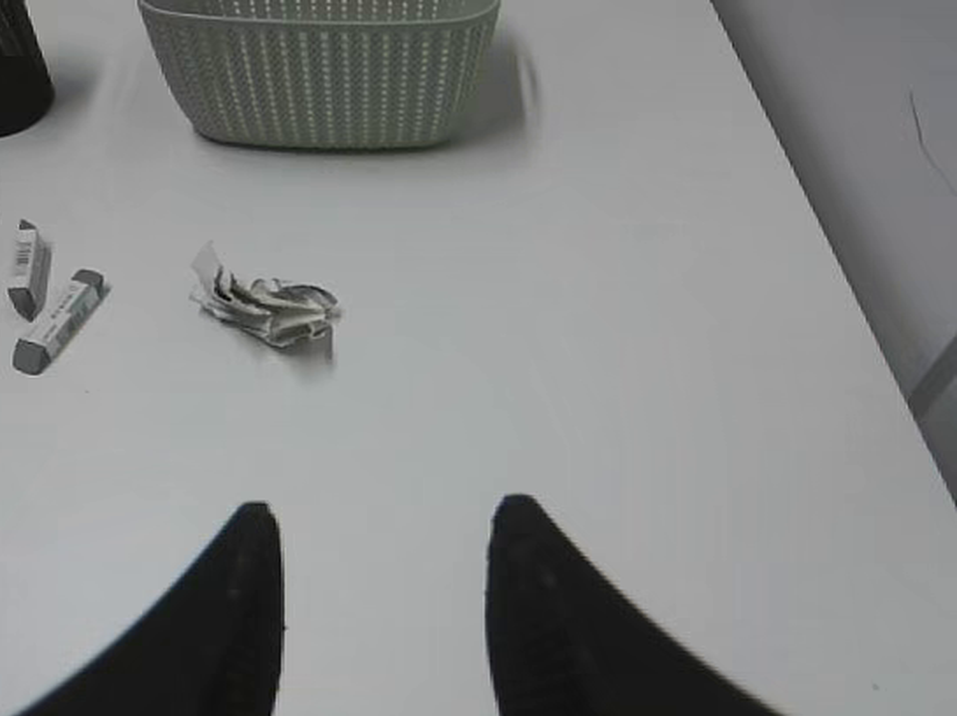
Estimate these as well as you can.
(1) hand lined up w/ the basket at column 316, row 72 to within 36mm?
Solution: No
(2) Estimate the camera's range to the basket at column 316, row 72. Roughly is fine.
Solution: It's about 471mm away.
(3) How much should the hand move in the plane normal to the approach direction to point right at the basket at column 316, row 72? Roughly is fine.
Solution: The gripper should go 32mm to the left and 35mm up.
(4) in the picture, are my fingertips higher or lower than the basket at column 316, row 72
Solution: In the picture, the fingertips appear lower than the basket at column 316, row 72.
